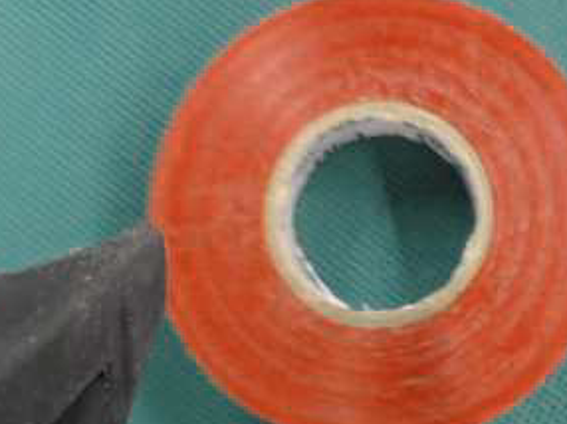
How far does the point at (363,66) sit from the point at (179,242) (mm)? A rough figure will do. -> Roughly 40 mm
Estimate the camera's range to the point at (129,169). (Unit: mm) A rough figure will do. -> Roughly 222 mm
How far back is the point at (179,242) relative to the point at (96,290), as seen by the camera (mm)? A rough figure will do. -> Roughly 63 mm
